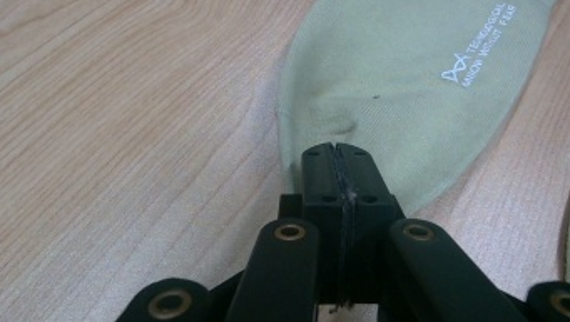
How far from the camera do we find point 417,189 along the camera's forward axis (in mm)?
99

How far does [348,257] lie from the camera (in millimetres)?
76

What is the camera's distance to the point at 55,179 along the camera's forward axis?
0.120 m

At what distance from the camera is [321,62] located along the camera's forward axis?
0.119 meters

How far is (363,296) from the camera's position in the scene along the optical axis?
7.7cm

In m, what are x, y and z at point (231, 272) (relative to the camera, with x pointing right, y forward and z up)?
(-0.015, 0.106, -0.033)

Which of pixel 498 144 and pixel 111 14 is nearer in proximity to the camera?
pixel 498 144

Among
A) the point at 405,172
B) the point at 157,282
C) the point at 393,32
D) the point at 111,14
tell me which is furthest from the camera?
the point at 111,14

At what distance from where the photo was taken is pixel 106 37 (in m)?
0.143

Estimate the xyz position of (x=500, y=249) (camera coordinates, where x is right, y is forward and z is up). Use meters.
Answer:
(0.064, 0.105, -0.026)

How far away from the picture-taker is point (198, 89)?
0.131 metres

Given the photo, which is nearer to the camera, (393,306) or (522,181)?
(393,306)

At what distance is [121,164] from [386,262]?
0.299 ft

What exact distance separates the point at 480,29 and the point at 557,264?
88mm

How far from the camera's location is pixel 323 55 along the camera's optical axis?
0.393ft

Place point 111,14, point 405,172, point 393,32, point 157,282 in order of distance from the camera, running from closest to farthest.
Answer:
1. point 157,282
2. point 405,172
3. point 393,32
4. point 111,14

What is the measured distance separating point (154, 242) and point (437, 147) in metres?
0.089

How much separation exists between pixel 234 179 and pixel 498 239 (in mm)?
83

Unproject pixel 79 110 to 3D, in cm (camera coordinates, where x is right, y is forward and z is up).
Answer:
(-7.2, 13.0, 1.8)

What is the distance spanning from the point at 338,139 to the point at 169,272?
6.3 centimetres

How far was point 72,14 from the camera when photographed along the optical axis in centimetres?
14.8

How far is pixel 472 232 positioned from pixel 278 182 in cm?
6.1

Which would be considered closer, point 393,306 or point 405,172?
point 393,306
